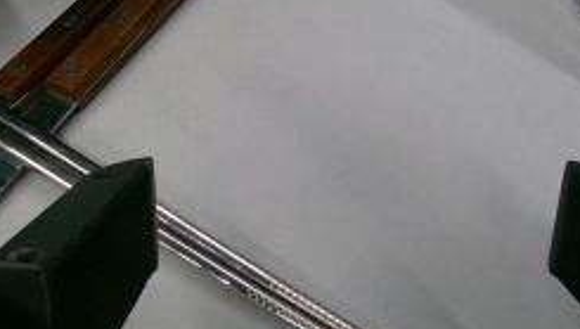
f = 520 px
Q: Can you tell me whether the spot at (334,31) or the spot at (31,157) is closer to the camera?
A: The spot at (31,157).
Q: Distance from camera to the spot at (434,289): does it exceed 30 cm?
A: Nope.
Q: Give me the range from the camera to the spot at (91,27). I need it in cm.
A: 18.4 cm.
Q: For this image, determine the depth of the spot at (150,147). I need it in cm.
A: 16.1 cm.
